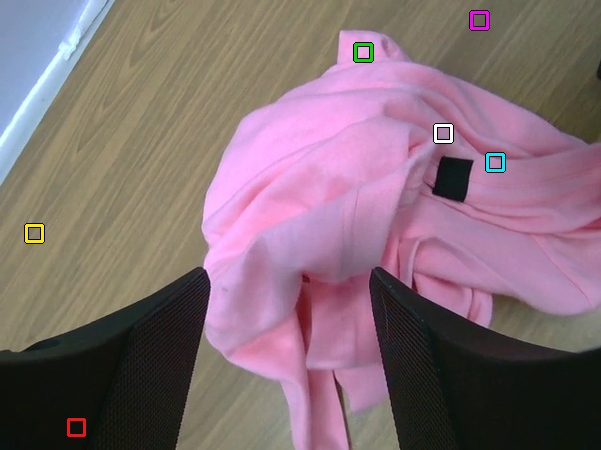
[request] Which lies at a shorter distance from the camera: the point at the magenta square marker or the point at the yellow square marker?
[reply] point at the magenta square marker
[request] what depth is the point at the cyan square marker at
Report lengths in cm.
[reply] 17.7
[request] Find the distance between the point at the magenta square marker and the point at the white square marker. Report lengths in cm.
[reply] 10.5
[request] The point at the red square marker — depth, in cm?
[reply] 6.6
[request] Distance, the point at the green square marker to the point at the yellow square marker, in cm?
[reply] 33.0
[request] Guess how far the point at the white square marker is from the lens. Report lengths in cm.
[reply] 17.4
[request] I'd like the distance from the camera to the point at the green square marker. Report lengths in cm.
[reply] 22.0
